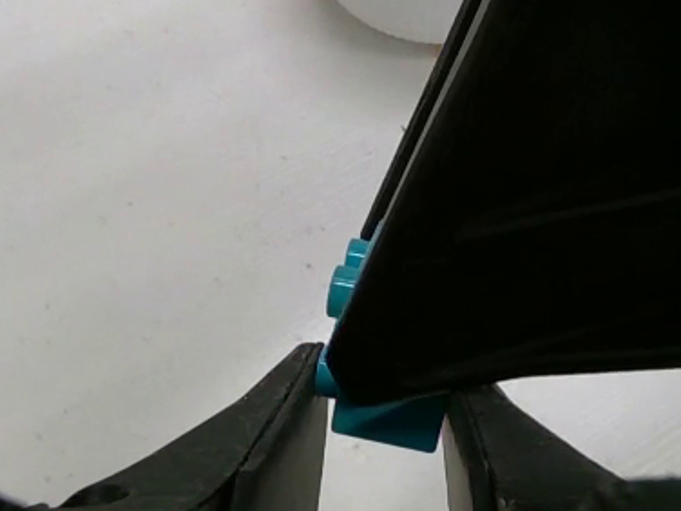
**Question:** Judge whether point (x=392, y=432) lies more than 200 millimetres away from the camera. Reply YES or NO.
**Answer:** NO

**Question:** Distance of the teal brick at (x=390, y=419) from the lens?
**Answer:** around 130 millimetres

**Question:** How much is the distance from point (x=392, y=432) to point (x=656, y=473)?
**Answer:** around 224 millimetres

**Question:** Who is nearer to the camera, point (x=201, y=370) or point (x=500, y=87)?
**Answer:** point (x=500, y=87)

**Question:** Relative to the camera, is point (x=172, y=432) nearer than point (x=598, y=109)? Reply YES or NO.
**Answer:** NO

